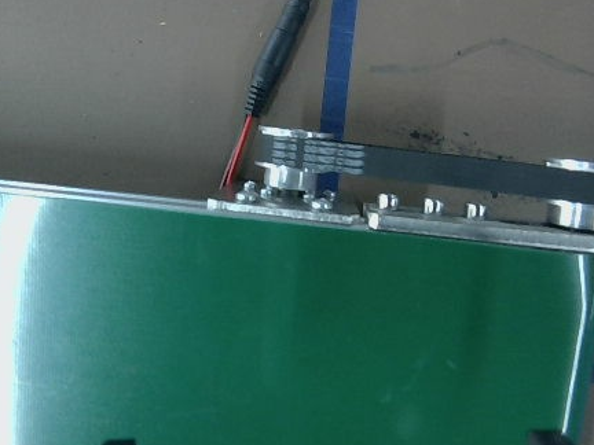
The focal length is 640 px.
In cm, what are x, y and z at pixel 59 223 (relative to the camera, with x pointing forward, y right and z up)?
(20.4, -7.7, 0.0)

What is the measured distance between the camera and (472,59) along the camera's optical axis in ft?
0.859

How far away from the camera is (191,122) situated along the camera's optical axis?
26.6 cm

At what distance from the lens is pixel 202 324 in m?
0.208

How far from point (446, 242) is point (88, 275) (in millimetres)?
115

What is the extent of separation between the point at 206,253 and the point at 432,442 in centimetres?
9.7

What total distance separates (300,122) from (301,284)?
8.7 centimetres

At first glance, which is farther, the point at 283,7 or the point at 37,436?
the point at 283,7

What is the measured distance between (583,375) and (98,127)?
207mm

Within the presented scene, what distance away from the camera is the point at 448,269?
20.3cm

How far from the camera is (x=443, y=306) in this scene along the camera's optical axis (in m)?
0.205

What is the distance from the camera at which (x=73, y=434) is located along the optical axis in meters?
0.213

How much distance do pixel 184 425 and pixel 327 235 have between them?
80mm

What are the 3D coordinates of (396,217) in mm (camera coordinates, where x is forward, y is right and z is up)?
(199, 31, 2)

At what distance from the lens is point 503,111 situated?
0.265 metres

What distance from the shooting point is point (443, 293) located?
0.204 meters

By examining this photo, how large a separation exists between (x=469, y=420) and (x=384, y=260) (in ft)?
0.199

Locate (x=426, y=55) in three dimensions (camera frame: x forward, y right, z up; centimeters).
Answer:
(26.2, 5.3, 6.9)

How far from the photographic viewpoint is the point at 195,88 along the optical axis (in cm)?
26.4

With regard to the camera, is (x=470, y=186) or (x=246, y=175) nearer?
(x=470, y=186)

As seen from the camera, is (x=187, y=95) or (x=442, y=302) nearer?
(x=442, y=302)
